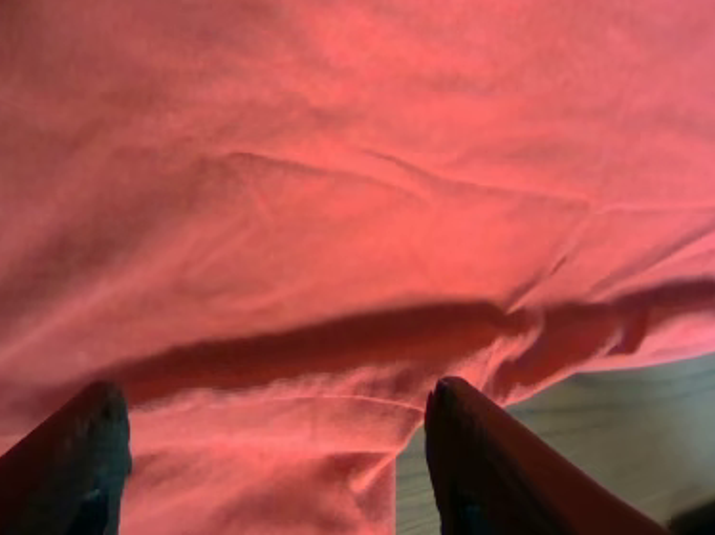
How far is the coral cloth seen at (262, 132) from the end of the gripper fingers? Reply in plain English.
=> The coral cloth is 10.0 cm away.
